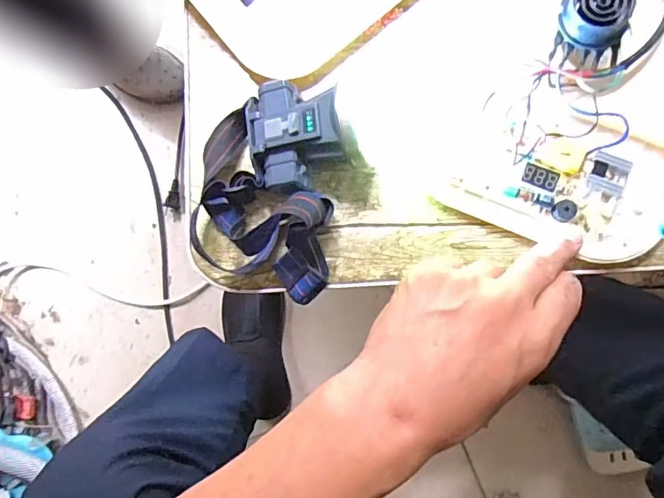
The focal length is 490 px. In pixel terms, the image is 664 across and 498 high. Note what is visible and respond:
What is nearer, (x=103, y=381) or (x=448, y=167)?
(x=448, y=167)

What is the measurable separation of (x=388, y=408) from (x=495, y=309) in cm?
7.2

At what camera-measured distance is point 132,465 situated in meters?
0.366

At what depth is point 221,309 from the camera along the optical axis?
79.3 centimetres

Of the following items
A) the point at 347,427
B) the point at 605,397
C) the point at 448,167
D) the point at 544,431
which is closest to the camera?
the point at 347,427

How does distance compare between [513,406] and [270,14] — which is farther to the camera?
[513,406]

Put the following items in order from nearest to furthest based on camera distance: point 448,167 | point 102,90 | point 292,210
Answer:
point 292,210 < point 448,167 < point 102,90

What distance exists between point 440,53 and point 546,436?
64.6cm

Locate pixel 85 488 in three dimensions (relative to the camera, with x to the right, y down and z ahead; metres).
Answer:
(-0.171, 0.167, 0.339)

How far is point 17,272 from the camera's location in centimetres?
85.4

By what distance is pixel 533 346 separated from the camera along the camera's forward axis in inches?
9.52

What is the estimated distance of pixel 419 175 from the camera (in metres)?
0.334

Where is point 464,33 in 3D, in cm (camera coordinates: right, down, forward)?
(9.3, -15.1, 34.3)

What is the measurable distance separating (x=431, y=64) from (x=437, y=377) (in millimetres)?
218

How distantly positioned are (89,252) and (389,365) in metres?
0.750

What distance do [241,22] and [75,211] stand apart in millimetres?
650

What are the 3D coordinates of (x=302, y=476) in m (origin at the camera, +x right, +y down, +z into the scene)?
(-0.014, 0.109, 0.235)

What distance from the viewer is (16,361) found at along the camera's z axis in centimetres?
82.3

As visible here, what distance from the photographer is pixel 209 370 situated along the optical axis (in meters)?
0.575

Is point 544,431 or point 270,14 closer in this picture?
point 270,14

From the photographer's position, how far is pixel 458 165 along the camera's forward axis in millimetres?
328

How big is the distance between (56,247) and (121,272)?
0.133m

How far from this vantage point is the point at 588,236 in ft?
1.032
